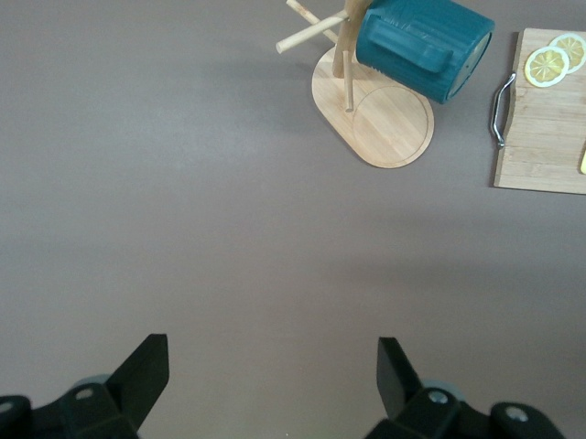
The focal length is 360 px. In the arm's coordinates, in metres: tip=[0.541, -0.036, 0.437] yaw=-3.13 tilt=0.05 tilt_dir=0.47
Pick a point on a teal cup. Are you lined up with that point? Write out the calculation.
Teal cup: pixel (428, 45)
Spot straight below the gripper: (301, 231)
Offset right in the image ≈ 0.113 m
Offset up in the image ≈ 0.190 m
Image right, in the arm's axes = (cos(yaw), sin(yaw)) = (cos(-3.13), sin(-3.13)) = (-1.000, -0.012)
Image up, in the arm's axes = (-sin(yaw), cos(yaw)) = (0.012, -1.000)
Move = offset right × image right + offset up × image up = 0.113 × (-1.000, -0.012) + 0.190 × (0.012, -1.000) = (-0.111, -0.191) m
Target = tip + move = (0.541, -0.036) + (-0.111, -0.191) = (0.430, -0.227) m
Distance to move = √((-0.111)² + (-0.191)²) = 0.221 m
Lined up (within 0.02 m)? 0.221 ≥ 0.02, so no
